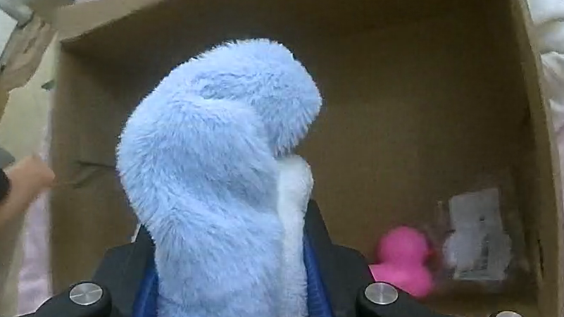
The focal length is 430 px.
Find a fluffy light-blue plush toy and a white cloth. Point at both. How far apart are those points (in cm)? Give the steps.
Fluffy light-blue plush toy: at (218, 208), depth ≈ 9.0 cm
White cloth: at (560, 39), depth ≈ 20.6 cm
Offset in the image plane ≈ 20.8 cm
Depth offset = 20.6 − 9.0 = 11.6 cm
Distance = √(offset in the image plane² + depth offset²) = √(20.8² + 11.6²) = 23.8 cm
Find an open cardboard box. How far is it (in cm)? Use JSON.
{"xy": [530, 67], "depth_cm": 13.4}
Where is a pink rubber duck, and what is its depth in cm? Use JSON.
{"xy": [405, 260], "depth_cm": 20.5}
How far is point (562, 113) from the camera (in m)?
0.206
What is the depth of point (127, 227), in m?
0.314
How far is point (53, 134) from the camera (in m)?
0.273
